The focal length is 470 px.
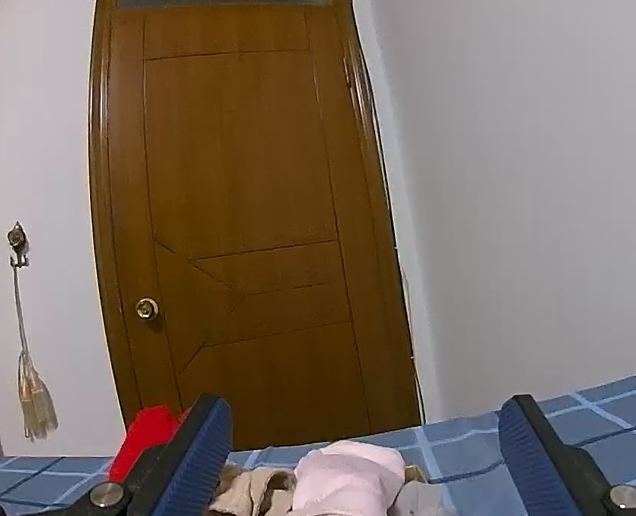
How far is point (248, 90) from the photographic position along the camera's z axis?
4.341 ft

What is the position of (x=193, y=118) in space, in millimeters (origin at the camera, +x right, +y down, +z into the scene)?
(-365, -404, 1272)

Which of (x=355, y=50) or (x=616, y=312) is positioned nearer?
(x=616, y=312)

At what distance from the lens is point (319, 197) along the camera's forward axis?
134.2 cm

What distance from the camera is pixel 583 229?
72.8 cm

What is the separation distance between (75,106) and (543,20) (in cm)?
122.9

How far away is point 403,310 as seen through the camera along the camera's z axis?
137.2 cm

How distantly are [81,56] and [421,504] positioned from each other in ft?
4.827

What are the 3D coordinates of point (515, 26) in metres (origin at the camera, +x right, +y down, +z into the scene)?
(0.391, -0.482, 0.806)

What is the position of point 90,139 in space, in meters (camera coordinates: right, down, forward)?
(-0.656, -0.342, 1.189)

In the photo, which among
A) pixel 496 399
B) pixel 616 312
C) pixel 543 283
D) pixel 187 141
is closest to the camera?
pixel 616 312

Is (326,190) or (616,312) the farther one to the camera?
(326,190)

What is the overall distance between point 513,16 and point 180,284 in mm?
1041

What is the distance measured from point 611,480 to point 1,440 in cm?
141.2

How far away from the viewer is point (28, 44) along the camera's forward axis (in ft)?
3.807

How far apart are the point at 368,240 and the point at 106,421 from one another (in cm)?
91.9

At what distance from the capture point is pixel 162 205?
1228 millimetres

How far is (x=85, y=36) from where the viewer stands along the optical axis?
47.69 inches

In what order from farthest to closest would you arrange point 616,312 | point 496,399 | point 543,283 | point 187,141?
point 187,141 → point 496,399 → point 543,283 → point 616,312

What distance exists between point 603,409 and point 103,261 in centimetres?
118.0

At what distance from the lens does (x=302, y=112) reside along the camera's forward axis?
53.41 inches

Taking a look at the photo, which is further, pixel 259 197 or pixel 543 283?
pixel 259 197

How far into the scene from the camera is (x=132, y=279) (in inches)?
46.77
